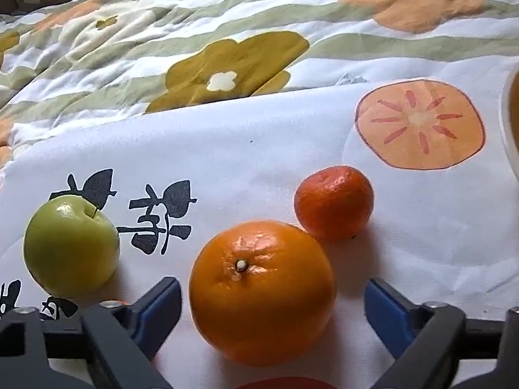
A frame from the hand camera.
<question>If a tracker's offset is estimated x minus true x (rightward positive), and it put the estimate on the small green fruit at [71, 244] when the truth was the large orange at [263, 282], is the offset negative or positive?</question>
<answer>Negative.</answer>
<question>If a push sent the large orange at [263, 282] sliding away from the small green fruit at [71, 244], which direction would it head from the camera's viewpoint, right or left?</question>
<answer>Right.</answer>
